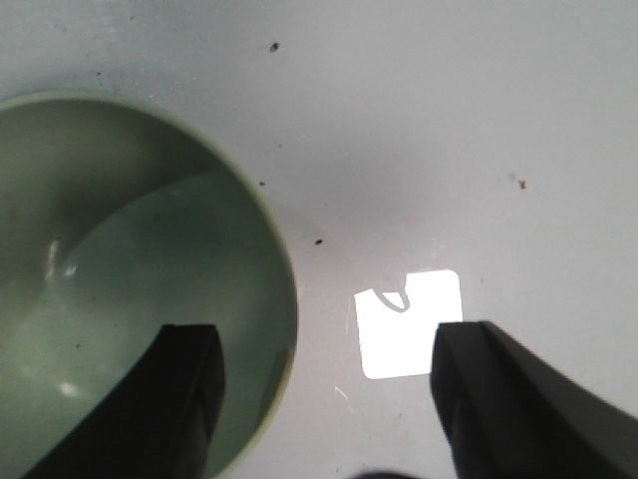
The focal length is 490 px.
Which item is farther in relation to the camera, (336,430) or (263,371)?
(336,430)

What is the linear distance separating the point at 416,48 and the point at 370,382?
14.5 centimetres

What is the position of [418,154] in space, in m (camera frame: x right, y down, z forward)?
(0.044, -0.031, 0.210)

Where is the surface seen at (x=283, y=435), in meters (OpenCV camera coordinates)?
(-0.014, 0.093, 0.221)

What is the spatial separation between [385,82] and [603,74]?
0.299ft

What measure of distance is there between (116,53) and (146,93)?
0.065 ft

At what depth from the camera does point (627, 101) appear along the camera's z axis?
20.8 cm

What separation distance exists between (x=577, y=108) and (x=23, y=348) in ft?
0.83

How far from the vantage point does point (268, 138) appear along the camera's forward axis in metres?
0.21

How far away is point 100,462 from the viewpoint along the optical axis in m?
0.07

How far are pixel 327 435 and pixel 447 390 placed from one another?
135mm

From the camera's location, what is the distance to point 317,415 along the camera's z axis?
22.0 cm

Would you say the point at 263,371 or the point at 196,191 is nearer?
the point at 263,371

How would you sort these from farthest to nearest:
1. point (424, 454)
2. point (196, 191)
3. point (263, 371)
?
point (424, 454), point (196, 191), point (263, 371)

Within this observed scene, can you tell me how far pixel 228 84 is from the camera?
20.5 centimetres

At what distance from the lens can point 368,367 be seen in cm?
21.8

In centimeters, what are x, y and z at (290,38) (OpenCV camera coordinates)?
(-1.0, -7.8, 20.5)

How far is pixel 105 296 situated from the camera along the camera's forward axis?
0.699 feet

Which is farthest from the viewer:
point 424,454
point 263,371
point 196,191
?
point 424,454

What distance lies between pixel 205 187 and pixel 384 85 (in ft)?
0.28

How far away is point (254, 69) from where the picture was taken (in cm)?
20.5

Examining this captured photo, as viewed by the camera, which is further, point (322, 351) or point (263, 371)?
point (322, 351)

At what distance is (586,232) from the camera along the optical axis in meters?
0.21
